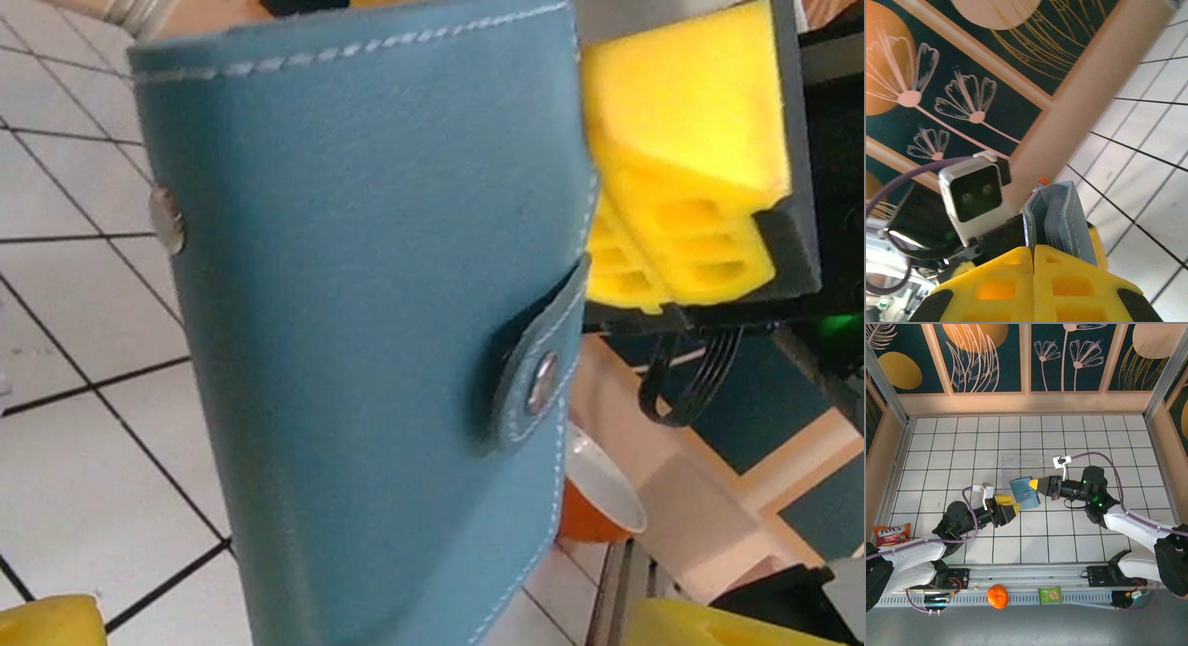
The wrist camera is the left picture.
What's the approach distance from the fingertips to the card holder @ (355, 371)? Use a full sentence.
The along-axis distance from the fingertips to the card holder @ (355, 371) works out to 0.5 centimeters.

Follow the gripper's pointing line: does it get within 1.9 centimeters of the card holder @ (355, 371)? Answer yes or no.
No

